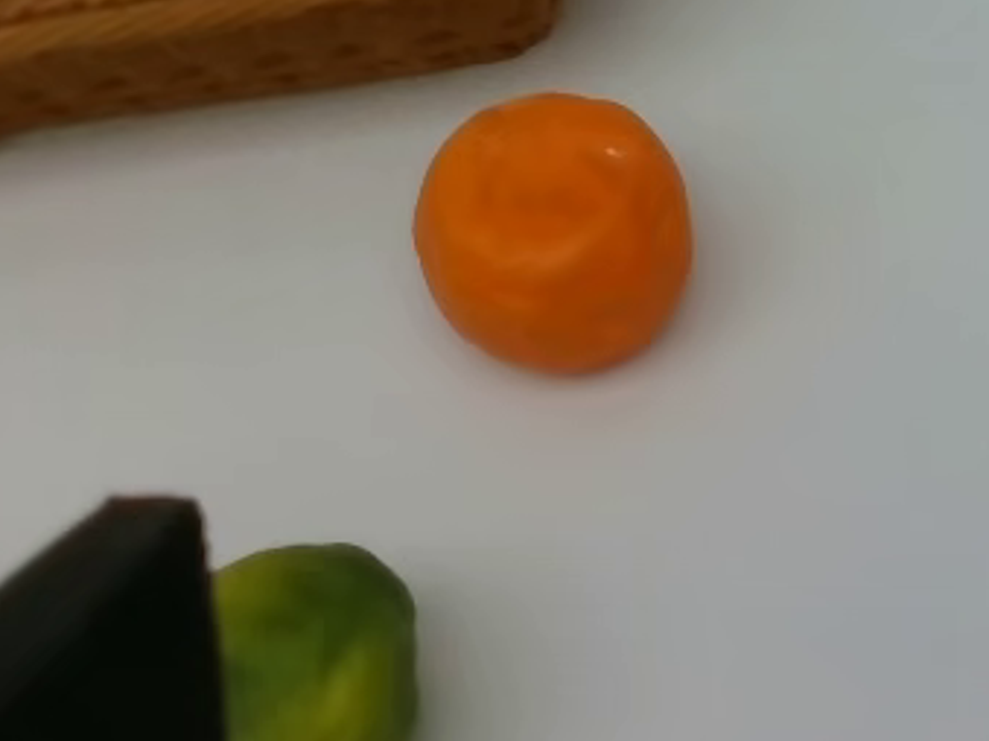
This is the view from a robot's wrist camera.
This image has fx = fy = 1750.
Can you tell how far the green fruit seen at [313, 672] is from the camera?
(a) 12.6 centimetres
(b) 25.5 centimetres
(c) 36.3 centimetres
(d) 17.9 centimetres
c
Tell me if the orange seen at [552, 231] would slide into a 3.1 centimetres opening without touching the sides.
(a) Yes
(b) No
b
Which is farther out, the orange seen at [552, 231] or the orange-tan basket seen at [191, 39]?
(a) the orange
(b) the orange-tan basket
b
